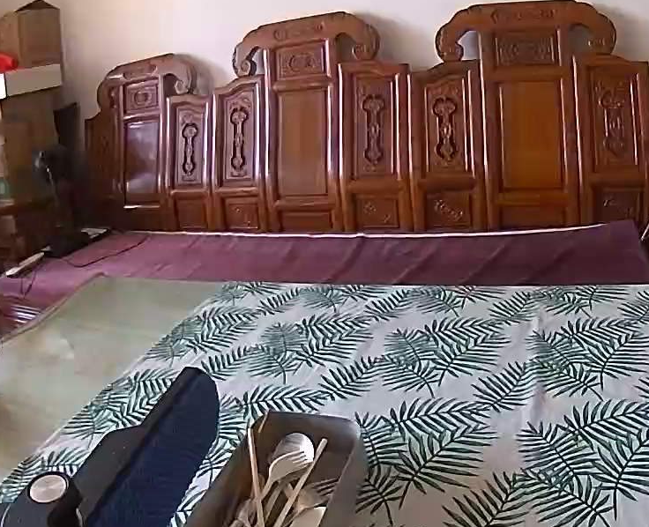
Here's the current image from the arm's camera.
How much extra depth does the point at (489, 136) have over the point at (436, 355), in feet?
2

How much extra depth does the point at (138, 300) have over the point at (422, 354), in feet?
1

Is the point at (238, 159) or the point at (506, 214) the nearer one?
point at (506, 214)

